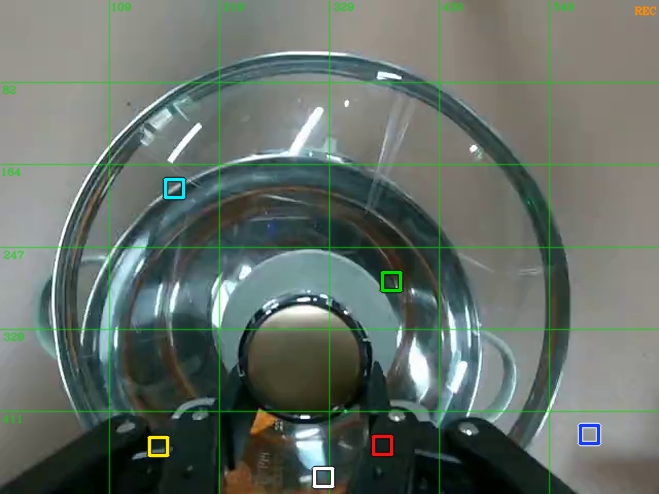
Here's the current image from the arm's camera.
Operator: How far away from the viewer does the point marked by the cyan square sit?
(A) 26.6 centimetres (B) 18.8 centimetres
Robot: B
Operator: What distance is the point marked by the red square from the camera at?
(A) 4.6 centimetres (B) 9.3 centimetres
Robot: B
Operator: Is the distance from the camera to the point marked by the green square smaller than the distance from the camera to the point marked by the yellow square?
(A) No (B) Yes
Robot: A
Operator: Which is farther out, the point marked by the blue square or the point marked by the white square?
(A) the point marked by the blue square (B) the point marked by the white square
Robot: A
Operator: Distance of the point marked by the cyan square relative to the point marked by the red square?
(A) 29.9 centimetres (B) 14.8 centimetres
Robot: B
